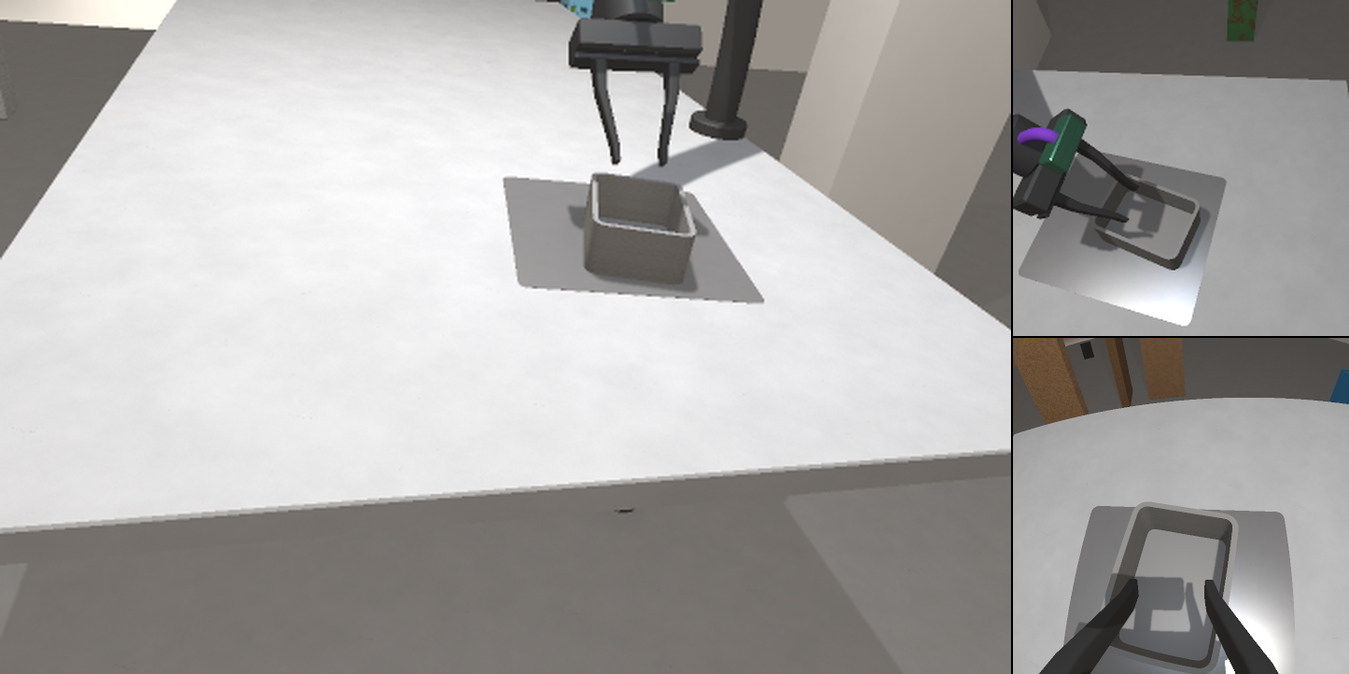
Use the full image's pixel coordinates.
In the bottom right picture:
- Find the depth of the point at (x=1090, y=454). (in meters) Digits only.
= 0.343
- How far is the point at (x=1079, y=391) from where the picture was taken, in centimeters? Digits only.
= 160.1
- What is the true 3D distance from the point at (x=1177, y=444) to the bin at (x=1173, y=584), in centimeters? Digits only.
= 20.7
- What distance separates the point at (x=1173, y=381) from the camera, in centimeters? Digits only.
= 169.9
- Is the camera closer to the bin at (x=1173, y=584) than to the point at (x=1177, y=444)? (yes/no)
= yes
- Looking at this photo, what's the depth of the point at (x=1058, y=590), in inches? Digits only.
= 9.1
